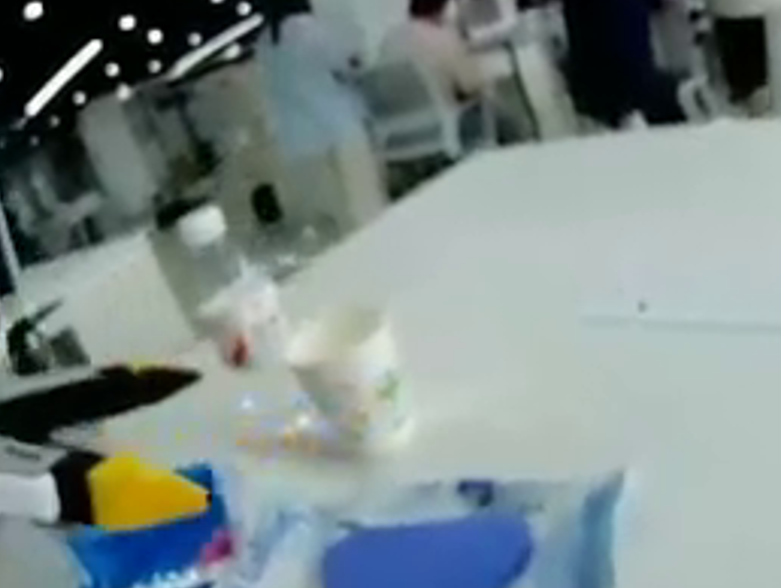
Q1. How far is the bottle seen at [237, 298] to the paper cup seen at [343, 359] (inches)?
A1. about 4.2 inches

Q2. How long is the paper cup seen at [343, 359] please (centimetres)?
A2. about 9.9 centimetres

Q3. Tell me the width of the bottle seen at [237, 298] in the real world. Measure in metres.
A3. about 0.058 metres

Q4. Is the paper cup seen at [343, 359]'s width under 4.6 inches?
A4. yep

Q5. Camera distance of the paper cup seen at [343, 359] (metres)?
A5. about 0.376 metres

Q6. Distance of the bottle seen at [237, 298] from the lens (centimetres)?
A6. about 43.2 centimetres

